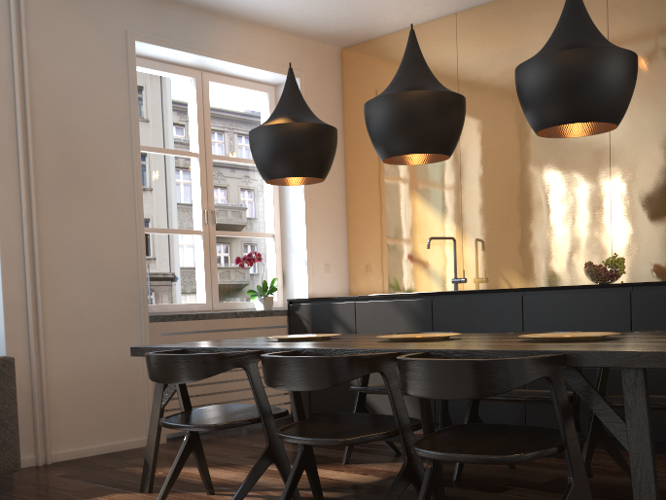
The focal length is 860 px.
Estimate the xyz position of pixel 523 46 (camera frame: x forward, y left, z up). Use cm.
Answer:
(577, -122, 129)

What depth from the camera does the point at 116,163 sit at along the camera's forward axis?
5.25m

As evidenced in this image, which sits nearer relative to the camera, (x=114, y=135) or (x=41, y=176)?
(x=41, y=176)

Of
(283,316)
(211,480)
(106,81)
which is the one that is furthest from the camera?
(283,316)

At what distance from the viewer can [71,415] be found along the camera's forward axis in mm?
4865

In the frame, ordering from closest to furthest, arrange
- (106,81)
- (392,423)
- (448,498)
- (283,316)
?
(392,423), (448,498), (106,81), (283,316)

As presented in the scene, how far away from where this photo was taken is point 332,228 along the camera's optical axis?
21.8ft

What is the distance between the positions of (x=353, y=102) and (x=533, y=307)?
256 cm

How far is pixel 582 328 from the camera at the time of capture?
465cm

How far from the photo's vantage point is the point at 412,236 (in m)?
6.33

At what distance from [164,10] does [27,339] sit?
2279mm

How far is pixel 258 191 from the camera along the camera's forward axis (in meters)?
62.7

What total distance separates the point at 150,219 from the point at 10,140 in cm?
4894

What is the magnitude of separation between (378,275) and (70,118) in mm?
2561

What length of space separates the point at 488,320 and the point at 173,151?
240 centimetres

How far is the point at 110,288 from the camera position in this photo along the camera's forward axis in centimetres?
514

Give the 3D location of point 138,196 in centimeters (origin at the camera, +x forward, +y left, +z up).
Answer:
(533, 119, 33)

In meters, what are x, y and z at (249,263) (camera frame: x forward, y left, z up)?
(6.02, 0.58, -0.09)

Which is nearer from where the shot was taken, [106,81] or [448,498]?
[448,498]

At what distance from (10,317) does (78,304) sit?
0.43 m

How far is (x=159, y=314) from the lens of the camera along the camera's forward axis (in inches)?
224

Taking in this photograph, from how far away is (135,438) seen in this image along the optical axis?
5169mm

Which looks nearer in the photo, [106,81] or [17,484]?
[17,484]
